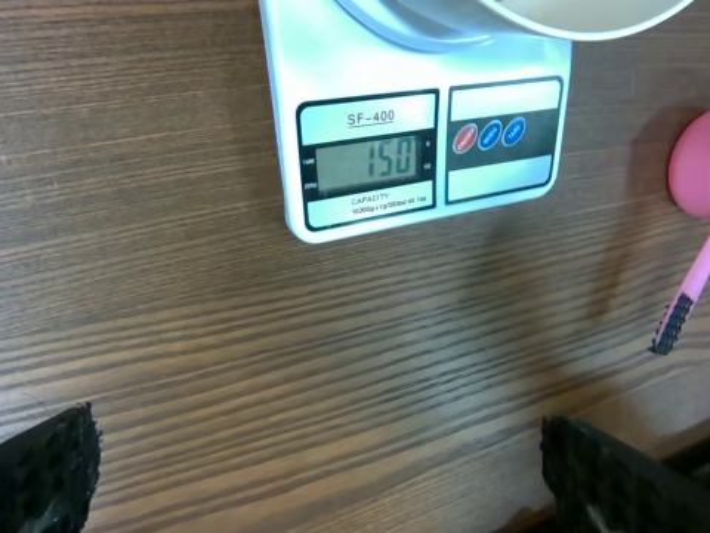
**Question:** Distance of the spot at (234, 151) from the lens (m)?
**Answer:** The spot at (234, 151) sits about 0.206 m away.

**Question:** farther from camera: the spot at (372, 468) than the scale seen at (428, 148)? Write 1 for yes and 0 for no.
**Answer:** 1

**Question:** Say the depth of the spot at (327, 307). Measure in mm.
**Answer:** 243 mm.

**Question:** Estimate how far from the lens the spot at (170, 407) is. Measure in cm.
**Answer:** Somewhere near 22.3 cm.

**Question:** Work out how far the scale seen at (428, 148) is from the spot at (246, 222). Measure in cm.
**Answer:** They're about 9.0 cm apart.

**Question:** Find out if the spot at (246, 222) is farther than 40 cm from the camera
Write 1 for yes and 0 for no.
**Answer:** 0

